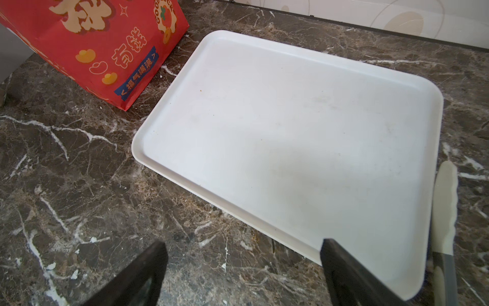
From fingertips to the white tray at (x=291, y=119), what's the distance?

Around 19.7 cm to the white tray.

